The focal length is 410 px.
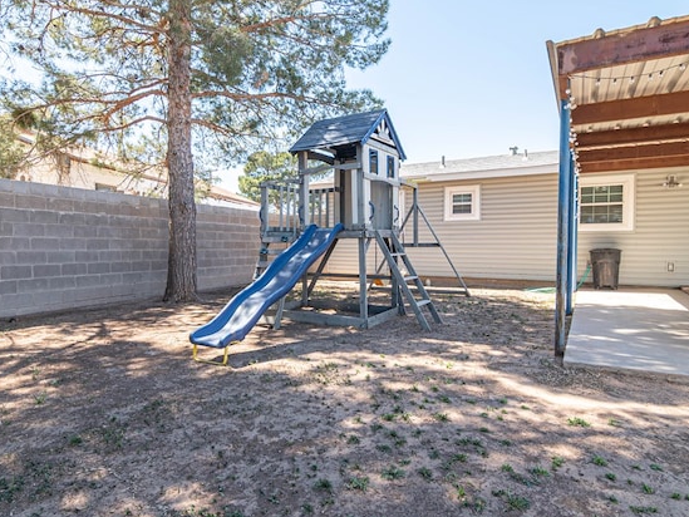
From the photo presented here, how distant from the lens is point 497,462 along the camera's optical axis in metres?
2.02

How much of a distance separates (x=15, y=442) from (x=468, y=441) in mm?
2498

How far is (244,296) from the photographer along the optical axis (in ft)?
15.0

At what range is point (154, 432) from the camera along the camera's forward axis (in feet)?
7.84

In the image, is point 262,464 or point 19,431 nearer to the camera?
point 262,464

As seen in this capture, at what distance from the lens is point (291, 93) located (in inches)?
307

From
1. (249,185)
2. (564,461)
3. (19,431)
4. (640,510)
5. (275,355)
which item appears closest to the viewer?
(640,510)

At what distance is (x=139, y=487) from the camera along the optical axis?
186 centimetres

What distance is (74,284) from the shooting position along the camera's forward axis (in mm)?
6329

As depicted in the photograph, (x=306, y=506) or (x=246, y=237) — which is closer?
(x=306, y=506)

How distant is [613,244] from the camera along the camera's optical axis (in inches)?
342

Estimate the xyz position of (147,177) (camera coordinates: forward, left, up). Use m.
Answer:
(9.71, 4.63, 1.90)

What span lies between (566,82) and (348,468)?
3617mm

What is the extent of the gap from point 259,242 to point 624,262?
8.24 m

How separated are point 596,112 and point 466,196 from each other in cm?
526

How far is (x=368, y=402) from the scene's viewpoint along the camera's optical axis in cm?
282

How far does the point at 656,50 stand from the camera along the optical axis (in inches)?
124

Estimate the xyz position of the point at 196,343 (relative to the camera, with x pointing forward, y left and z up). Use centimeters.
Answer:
(376, 135, -77)

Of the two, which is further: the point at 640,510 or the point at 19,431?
the point at 19,431

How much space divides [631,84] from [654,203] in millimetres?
5085

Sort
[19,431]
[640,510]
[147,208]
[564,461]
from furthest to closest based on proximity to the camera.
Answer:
[147,208]
[19,431]
[564,461]
[640,510]

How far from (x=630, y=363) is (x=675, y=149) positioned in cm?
538

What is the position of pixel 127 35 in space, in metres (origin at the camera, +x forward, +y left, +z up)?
(7.59, 3.98, 4.09)
